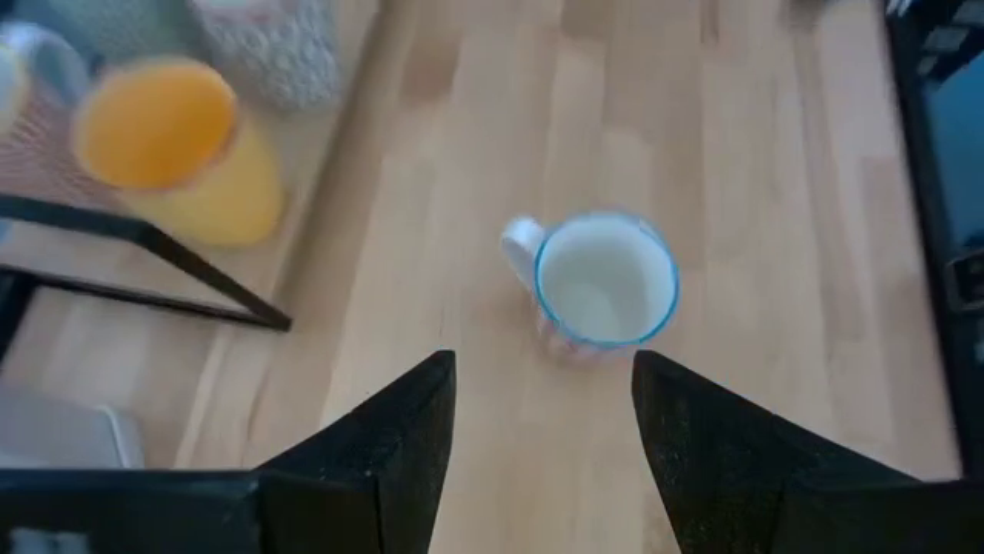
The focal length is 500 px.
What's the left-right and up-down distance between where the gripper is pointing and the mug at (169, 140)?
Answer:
Left: 0.21 m, then up: 0.03 m
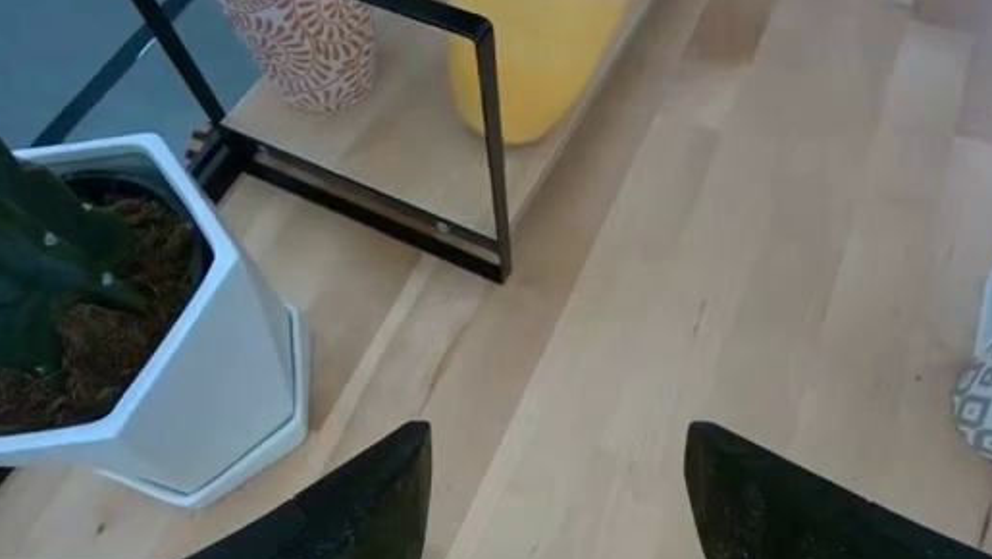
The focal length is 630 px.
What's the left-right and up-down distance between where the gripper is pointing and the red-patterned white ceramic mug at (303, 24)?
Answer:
Left: 0.11 m, then up: 0.10 m
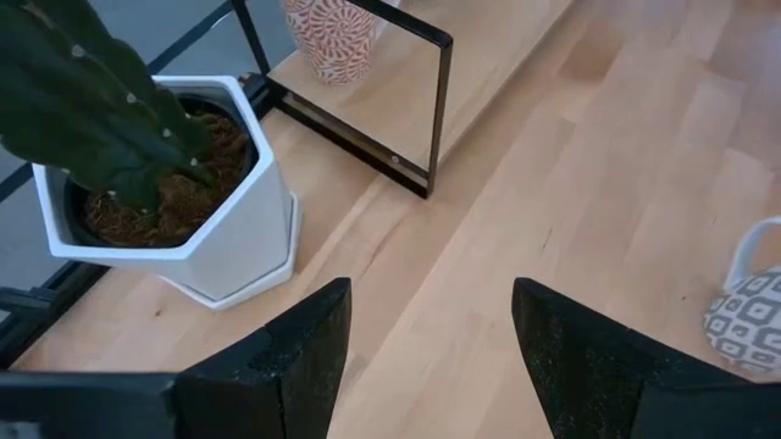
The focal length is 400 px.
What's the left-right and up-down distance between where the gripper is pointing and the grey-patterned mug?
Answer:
Right: 0.24 m, then down: 0.10 m
